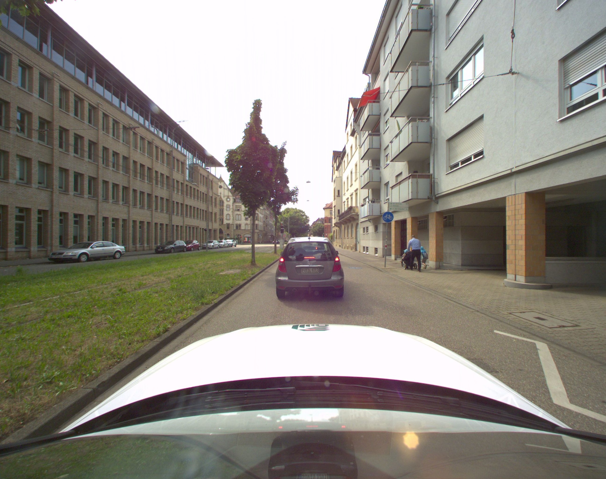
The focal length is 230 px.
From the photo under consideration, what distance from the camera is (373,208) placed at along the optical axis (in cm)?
1915

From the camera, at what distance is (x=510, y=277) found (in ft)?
23.2

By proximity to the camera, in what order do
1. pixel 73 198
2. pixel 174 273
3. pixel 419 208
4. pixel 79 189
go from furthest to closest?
1. pixel 79 189
2. pixel 73 198
3. pixel 419 208
4. pixel 174 273

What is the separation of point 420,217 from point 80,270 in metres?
18.8

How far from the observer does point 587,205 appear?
10.3 meters

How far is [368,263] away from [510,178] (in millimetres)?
8817

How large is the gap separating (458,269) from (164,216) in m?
34.5

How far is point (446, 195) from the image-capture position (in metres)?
10.3

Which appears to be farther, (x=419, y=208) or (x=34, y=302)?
(x=419, y=208)

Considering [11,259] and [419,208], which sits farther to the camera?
[11,259]

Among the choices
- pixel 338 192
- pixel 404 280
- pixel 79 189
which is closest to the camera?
pixel 404 280

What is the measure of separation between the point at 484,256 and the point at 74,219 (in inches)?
1193

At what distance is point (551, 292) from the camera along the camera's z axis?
19.7ft

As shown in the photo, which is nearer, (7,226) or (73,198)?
(7,226)

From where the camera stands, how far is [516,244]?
22.5 ft

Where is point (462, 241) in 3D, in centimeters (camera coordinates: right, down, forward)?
(768, 18, 1123)

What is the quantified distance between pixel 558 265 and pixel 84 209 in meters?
30.6

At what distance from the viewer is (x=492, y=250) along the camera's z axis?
11.2 m

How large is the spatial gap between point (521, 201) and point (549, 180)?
89 cm

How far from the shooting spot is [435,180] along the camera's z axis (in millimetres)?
11156

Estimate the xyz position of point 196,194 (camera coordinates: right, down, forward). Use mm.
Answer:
(-20161, -7888, 41359)

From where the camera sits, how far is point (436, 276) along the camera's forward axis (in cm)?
906

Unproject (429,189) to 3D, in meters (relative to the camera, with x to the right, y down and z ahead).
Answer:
(6.17, -2.42, 11.41)
